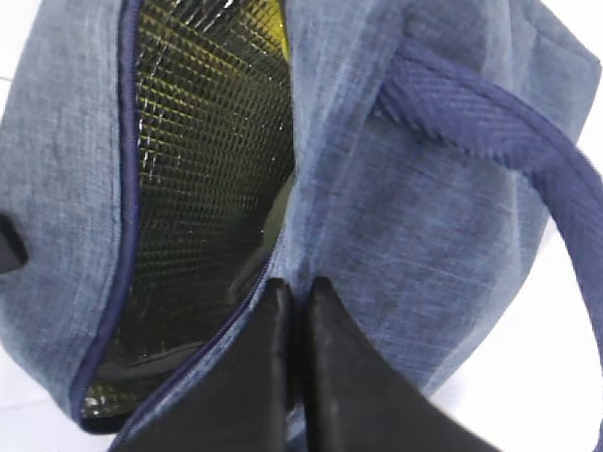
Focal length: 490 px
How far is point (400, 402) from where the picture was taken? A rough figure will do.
Approximately 7 cm.
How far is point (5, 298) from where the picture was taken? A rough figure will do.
Approximately 17 cm.
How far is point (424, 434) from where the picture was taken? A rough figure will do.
Approximately 6 cm.
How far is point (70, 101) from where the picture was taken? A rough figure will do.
Approximately 14 cm.
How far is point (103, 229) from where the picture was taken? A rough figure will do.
Approximately 15 cm.
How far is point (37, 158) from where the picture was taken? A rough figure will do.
Approximately 14 cm.
